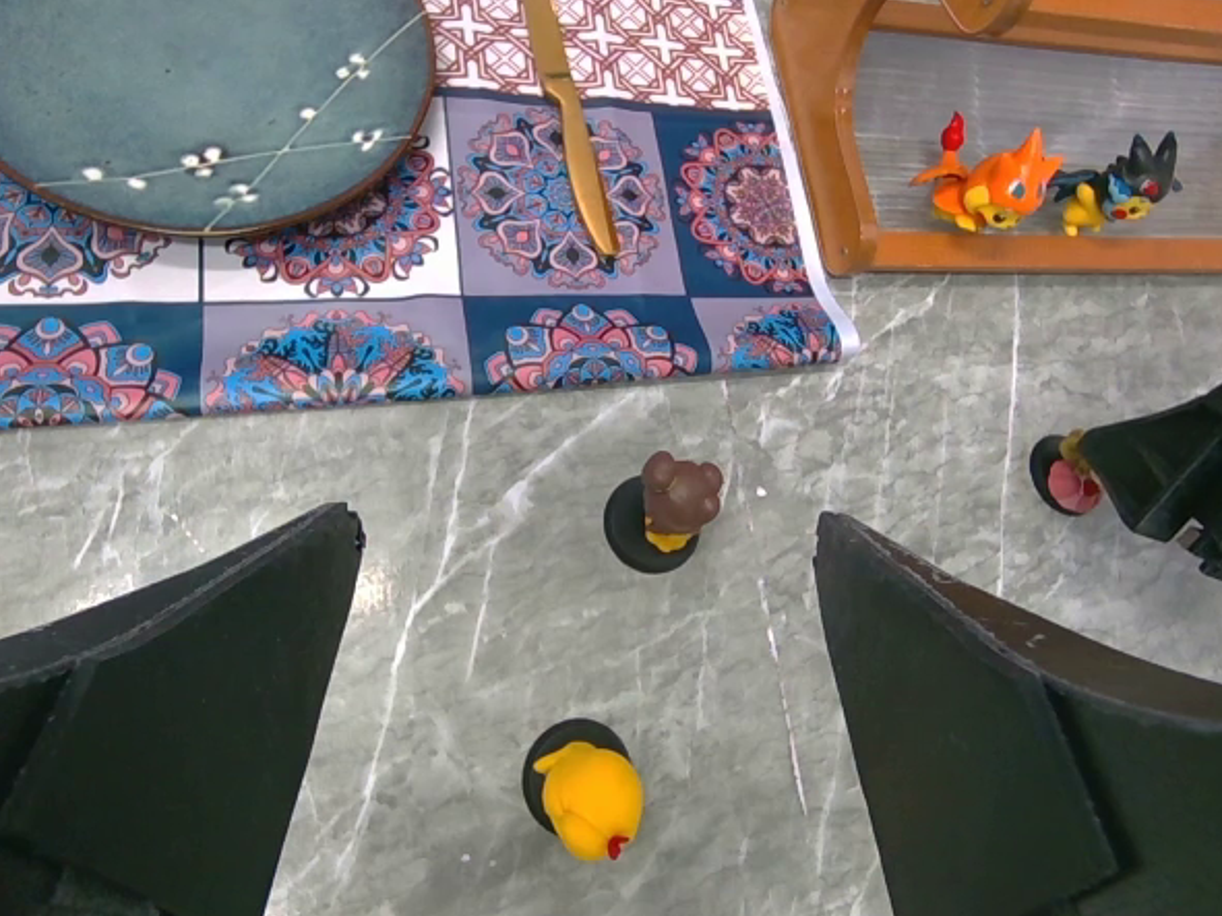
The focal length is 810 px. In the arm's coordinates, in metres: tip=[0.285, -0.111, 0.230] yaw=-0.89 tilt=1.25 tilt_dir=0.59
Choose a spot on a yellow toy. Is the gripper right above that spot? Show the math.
Yellow toy: pixel (582, 778)
Where the gripper would land: (467, 643)
Offset right in the picture ≈ 0.040 m
Offset up in the picture ≈ -0.051 m
Picture right, in the arm's axes = (cos(yaw), sin(yaw)) = (cos(-0.89), sin(-0.89)) = (0.629, -0.777)
Picture up, in the arm's axes = (-sin(yaw), cos(yaw)) = (0.777, 0.629)
Move = offset right · picture right + offset up · picture up = 0.040 · (0.629, -0.777) + (-0.051) · (0.777, 0.629) = (-0.014, -0.063) m
Target = tip + move = (0.285, -0.111) + (-0.014, -0.063) = (0.271, -0.174) m
Length of the move = √((-0.014)² + (-0.063)²) = 0.065 m
Lined up (within 0.02 m)? 0.065 ≥ 0.02, so no
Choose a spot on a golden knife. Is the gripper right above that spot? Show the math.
Golden knife: pixel (544, 27)
Where the gripper would land: (467, 643)
Offset right in the picture ≈ 0.013 m
Offset up in the picture ≈ 0.333 m
Picture right, in the arm's axes = (cos(yaw), sin(yaw)) = (cos(-0.89), sin(-0.89)) = (0.629, -0.777)
Picture up, in the arm's axes = (-sin(yaw), cos(yaw)) = (0.777, 0.629)
Move = offset right · picture right + offset up · picture up = 0.013 · (0.629, -0.777) + 0.333 · (0.777, 0.629) = (0.267, 0.199) m
Target = tip + move = (0.285, -0.111) + (0.267, 0.199) = (0.552, 0.088) m
Length of the move = √(0.267² + 0.199²) = 0.333 m
Lined up (within 0.02 m)? 0.333 ≥ 0.02, so no
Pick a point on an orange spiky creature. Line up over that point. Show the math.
Orange spiky creature: pixel (995, 193)
Where the gripper would land: (467, 643)
Offset right in the picture ≈ 0.239 m
Offset up in the picture ≈ 0.226 m
Picture right, in the arm's axes = (cos(yaw), sin(yaw)) = (cos(-0.89), sin(-0.89)) = (0.629, -0.777)
Picture up, in the arm's axes = (-sin(yaw), cos(yaw)) = (0.777, 0.629)
Move = offset right · picture right + offset up · picture up = 0.239 · (0.629, -0.777) + 0.226 · (0.777, 0.629) = (0.326, -0.044) m
Target = tip + move = (0.285, -0.111) + (0.326, -0.044) = (0.611, -0.155) m
Length of the move = √(0.326² + (-0.044)²) = 0.329 m
Lined up already (within 0.02 m)? 0.329 ≥ 0.02, so no
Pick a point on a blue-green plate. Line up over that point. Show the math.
Blue-green plate: pixel (214, 83)
Where the gripper would land: (467, 643)
Offset right in the picture ≈ -0.144 m
Offset up in the picture ≈ 0.252 m
Picture right, in the arm's axes = (cos(yaw), sin(yaw)) = (cos(-0.89), sin(-0.89)) = (0.629, -0.777)
Picture up, in the arm's axes = (-sin(yaw), cos(yaw)) = (0.777, 0.629)
Move = offset right · picture right + offset up · picture up = -0.144 · (0.629, -0.777) + 0.252 · (0.777, 0.629) = (0.105, 0.270) m
Target = tip + move = (0.285, -0.111) + (0.105, 0.270) = (0.390, 0.159) m
Length of the move = √(0.105² + 0.270²) = 0.290 m
Lined up already (within 0.02 m)? 0.290 ≥ 0.02, so no
